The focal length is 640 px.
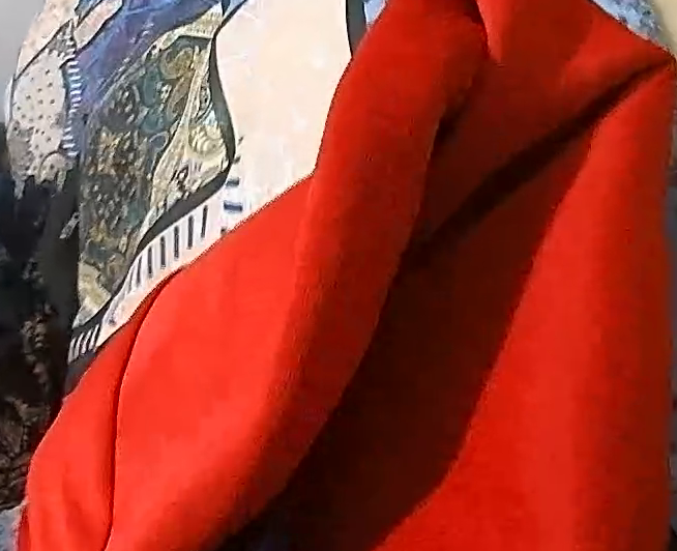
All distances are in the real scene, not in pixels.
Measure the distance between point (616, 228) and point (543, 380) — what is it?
27 millimetres

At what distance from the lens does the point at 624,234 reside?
0.09 m

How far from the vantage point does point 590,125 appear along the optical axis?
0.10 m

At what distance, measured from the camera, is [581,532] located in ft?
0.25

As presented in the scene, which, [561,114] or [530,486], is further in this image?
[561,114]

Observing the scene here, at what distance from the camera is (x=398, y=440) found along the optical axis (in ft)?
0.34

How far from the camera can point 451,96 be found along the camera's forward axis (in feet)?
0.34

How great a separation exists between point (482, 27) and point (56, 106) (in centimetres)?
65.6

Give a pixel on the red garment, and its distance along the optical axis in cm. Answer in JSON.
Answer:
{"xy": [465, 345], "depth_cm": 10.2}

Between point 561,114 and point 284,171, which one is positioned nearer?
point 561,114

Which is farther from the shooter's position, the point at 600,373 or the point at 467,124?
the point at 467,124

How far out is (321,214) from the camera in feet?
0.31

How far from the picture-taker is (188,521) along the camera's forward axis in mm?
90

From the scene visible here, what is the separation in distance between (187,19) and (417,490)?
379mm

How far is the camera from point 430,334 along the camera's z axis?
4.23 inches

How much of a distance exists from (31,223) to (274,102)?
359 millimetres

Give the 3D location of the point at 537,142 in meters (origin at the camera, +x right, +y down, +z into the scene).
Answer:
(0.034, -0.024, 0.106)

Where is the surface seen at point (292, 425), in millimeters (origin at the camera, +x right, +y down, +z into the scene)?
(-7, 22, 91)
